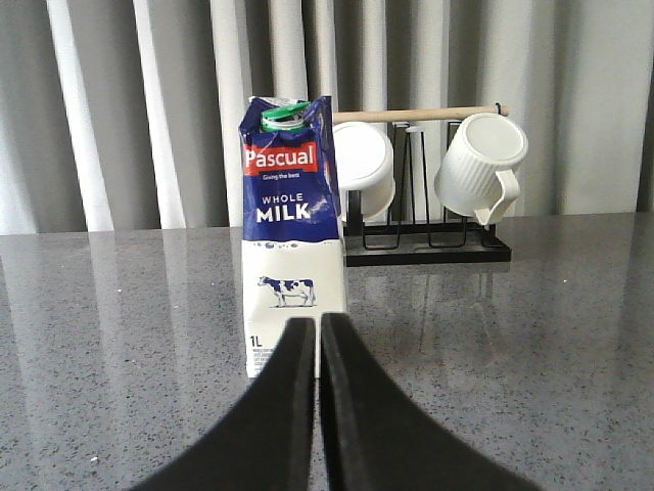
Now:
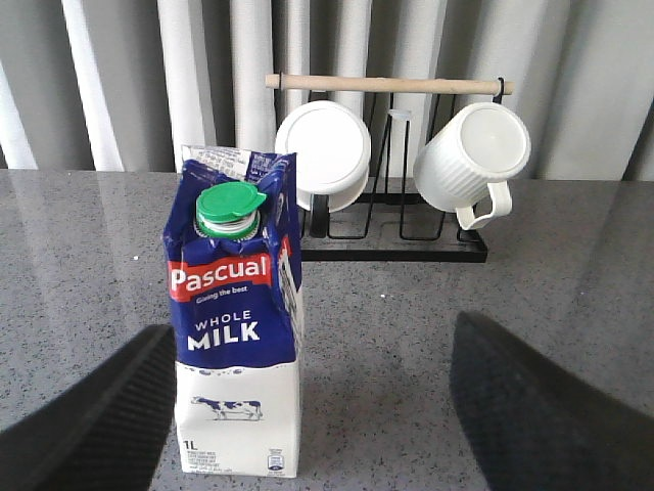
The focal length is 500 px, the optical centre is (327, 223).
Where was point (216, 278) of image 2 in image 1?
[276, 162]
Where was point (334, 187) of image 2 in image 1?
[365, 182]
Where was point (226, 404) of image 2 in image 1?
[285, 284]
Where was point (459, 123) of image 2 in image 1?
[464, 127]
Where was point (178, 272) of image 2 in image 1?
[250, 152]
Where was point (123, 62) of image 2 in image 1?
[190, 135]
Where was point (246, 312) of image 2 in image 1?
[299, 195]
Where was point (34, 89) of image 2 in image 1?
[118, 162]
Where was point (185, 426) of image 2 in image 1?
[252, 317]
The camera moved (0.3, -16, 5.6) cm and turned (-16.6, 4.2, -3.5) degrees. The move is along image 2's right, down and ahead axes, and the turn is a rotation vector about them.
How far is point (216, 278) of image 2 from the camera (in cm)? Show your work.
In image 1: (276, 162)
Lens distortion: small
With the camera's turn undone = (276, 162) rotated by (16.6, -4.2, 3.5) degrees = (241, -1)
Disparity in y = -1 - 278 = -279 px
Pixels from centre = -1 - 223 = -224 px
Depth = (focal length × move down - pixels from centre × move ahead) / disparity = (500 × (-16) - (-224) × 5.6) / (-279) = (-8000 - (-1254.4)) / (-279) = -6745.6 / (-279) = 24.2 cm
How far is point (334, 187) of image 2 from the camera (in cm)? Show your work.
In image 1: (365, 182)
Lens distortion: small
With the camera's turn undone = (365, 182) rotated by (16.6, -4.2, 3.5) degrees = (337, 30)
Disparity in y = 30 - 187 = -157 px
Pixels from centre = 30 - 223 = -193 px
Depth = (focal length × move down - pixels from centre × move ahead) / disparity = (500 × (-16) - (-193) × 5.6) / (-157) = (-8000 - (-1080.8)) / (-157) = -6919.2 / (-157) = 44.1 cm
